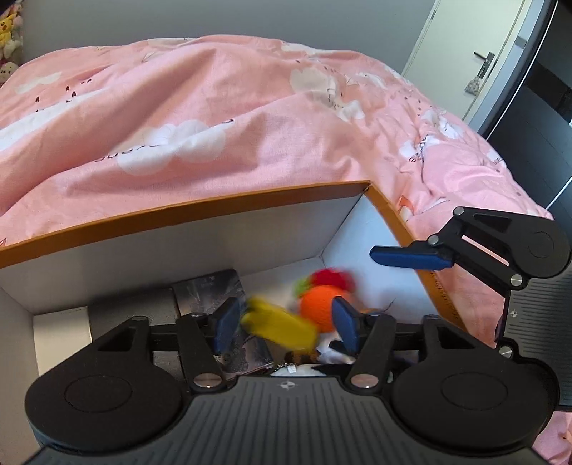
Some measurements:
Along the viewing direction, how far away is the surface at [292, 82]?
It's 41.3 centimetres away.
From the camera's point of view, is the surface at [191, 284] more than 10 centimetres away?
Yes.
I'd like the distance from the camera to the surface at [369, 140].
Approximately 47.8 centimetres.
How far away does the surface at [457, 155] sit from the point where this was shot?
44.3 centimetres, roughly.
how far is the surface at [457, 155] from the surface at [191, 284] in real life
52.9 centimetres
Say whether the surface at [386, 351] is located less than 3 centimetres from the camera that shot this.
No.
